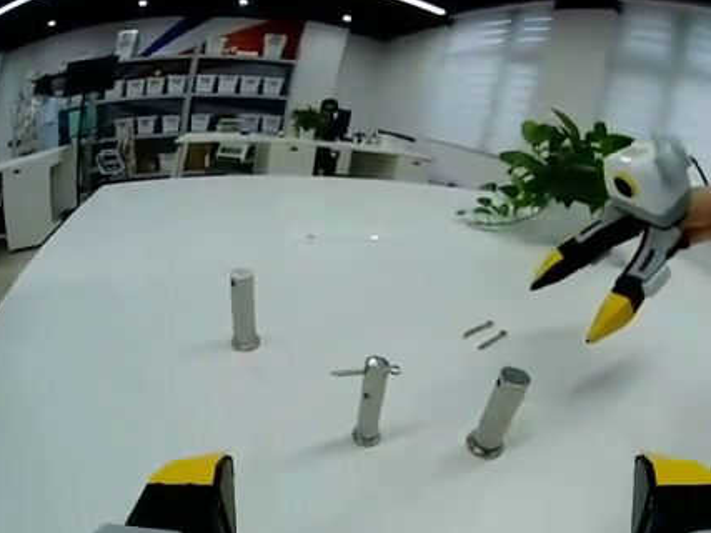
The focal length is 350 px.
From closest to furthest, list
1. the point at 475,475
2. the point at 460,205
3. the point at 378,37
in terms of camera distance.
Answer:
1. the point at 475,475
2. the point at 460,205
3. the point at 378,37

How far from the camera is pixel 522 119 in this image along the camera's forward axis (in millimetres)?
2788

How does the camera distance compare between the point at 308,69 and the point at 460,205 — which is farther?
the point at 308,69

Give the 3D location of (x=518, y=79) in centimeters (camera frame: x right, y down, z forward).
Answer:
(144.0, -186.1, 279.1)

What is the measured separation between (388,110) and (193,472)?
5259mm

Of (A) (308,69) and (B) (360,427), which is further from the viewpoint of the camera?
(A) (308,69)

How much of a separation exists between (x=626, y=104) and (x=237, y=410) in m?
2.934

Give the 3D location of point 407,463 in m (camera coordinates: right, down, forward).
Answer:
(0.028, 0.122, 0.193)

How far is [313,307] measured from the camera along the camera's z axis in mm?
362

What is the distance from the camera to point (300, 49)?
446.8 cm

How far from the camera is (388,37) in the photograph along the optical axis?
4.883 m

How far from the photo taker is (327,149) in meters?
3.636

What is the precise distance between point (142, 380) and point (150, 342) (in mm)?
51

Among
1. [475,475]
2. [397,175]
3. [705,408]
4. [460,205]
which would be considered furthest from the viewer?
[397,175]

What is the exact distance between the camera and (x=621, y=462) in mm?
183

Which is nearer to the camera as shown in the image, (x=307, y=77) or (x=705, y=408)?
(x=705, y=408)

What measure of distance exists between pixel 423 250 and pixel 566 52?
9.921 feet

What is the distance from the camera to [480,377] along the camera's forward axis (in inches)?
11.10

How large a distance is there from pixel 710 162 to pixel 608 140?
175.7 centimetres

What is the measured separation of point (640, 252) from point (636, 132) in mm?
2543

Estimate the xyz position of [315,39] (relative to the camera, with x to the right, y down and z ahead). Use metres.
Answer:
(-0.773, -3.397, 4.503)

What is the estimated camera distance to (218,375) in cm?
24.9

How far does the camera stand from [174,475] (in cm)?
8.0
